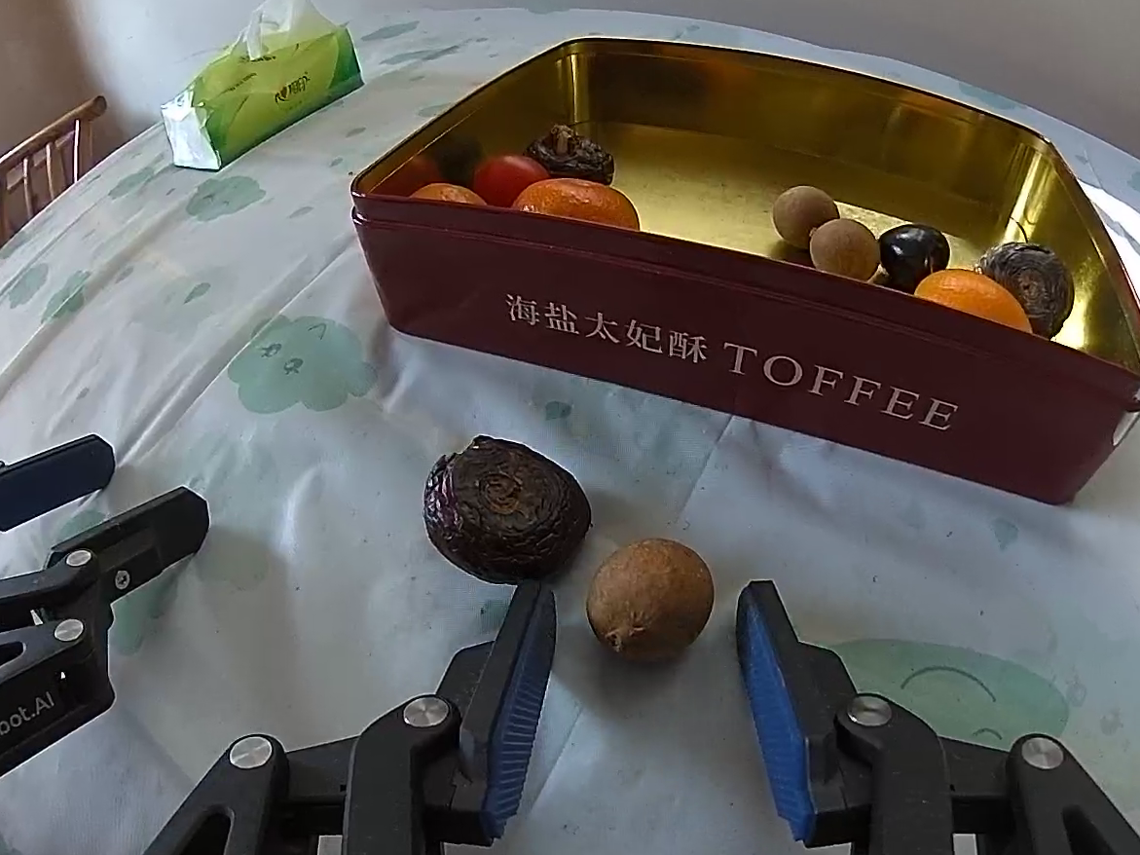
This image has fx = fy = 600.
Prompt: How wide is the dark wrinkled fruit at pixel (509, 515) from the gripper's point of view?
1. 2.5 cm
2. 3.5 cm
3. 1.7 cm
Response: 2

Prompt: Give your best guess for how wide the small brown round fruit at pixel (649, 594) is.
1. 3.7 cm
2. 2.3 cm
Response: 2

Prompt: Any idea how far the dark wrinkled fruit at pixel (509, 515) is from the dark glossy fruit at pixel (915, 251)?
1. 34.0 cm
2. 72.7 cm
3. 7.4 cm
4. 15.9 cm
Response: 4

